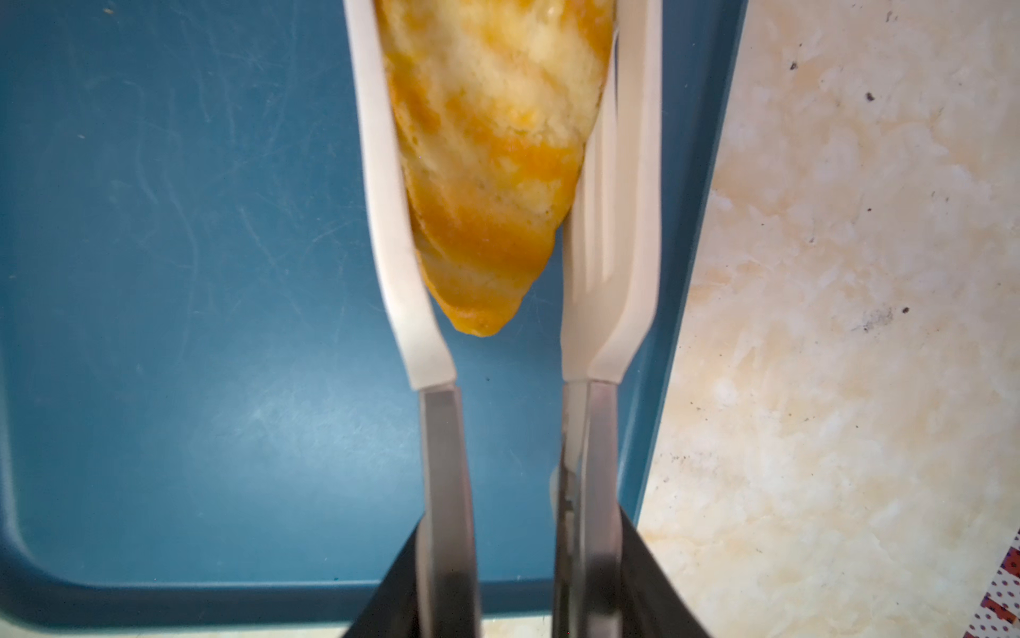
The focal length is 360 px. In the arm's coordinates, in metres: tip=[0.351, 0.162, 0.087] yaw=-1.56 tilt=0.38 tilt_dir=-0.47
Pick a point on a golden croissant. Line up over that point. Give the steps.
Golden croissant: at (497, 69)
Going straight down, the gripper lands at: (483, 410)
Offset right in the picture ≈ -0.004 m
Offset up in the picture ≈ 0.100 m
Picture right, in the arm's axes = (cos(yaw), sin(yaw)) = (cos(-1.56), sin(-1.56)) = (0.011, -1.000)
Picture up, in the arm's axes = (-sin(yaw), cos(yaw)) = (1.000, 0.011)
Move = offset right * picture right + offset up * picture up = -0.004 * (0.011, -1.000) + 0.100 * (1.000, 0.011) = (0.100, 0.005) m
Target = tip + move = (0.351, 0.162) + (0.100, 0.005) = (0.451, 0.167) m
Length of the move = sqrt(0.100^2 + 0.005^2) = 0.100 m
Lined up before the move (within 0.02 m)? 0.100 >= 0.02, so no
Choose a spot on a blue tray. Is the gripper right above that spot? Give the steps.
Blue tray: at (210, 463)
Going straight down, the gripper lands at: (483, 410)
Offset right in the picture ≈ -0.110 m
Offset up in the picture ≈ -0.015 m
Picture right, in the arm's axes = (cos(yaw), sin(yaw)) = (cos(-1.56), sin(-1.56)) = (0.011, -1.000)
Picture up, in the arm's axes = (-sin(yaw), cos(yaw)) = (1.000, 0.011)
Move = offset right * picture right + offset up * picture up = -0.110 * (0.011, -1.000) + (-0.015) * (1.000, 0.011) = (-0.016, 0.110) m
Target = tip + move = (0.351, 0.162) + (-0.016, 0.110) = (0.335, 0.272) m
Length of the move = sqrt((-0.016)^2 + 0.110^2) = 0.111 m
Lined up (within 0.02 m)? 0.111 >= 0.02, so no
